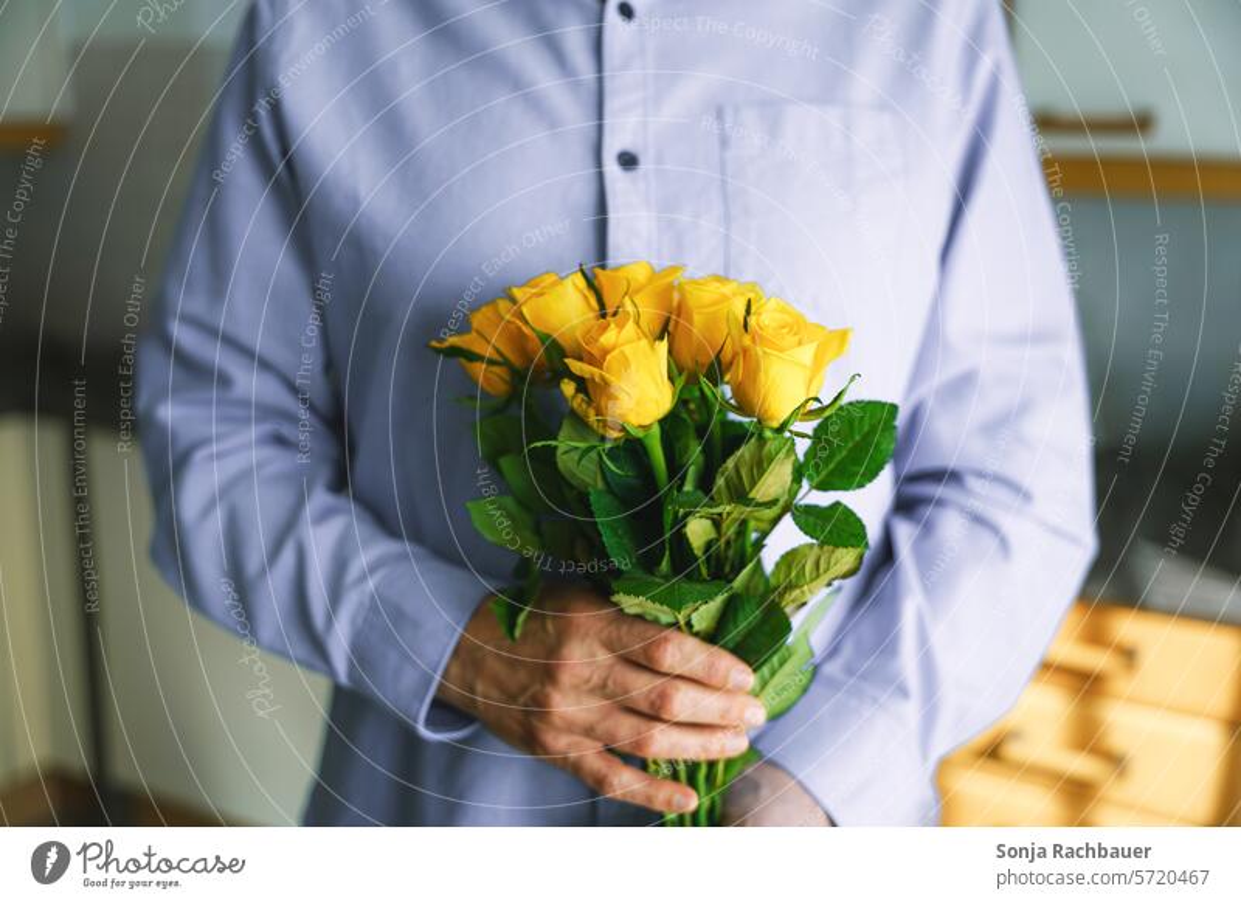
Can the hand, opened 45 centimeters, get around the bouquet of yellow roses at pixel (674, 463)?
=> yes
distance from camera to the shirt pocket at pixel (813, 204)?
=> approximately 87.3 centimeters
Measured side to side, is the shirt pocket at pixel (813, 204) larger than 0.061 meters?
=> yes
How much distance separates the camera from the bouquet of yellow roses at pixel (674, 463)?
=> approximately 75.5 centimeters
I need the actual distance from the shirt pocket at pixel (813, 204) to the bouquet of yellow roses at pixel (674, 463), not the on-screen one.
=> approximately 20.6 centimeters
